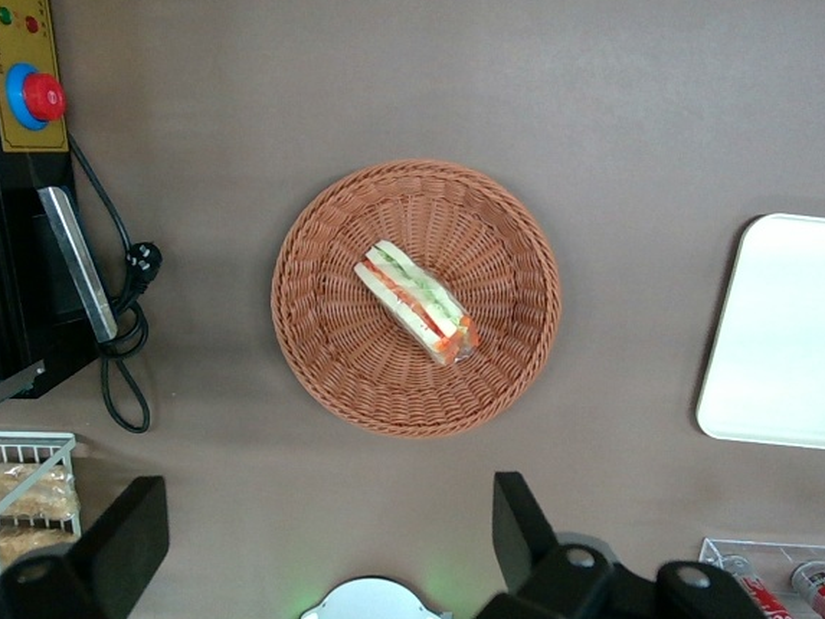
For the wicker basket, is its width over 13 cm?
Yes
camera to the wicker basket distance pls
58.5 cm
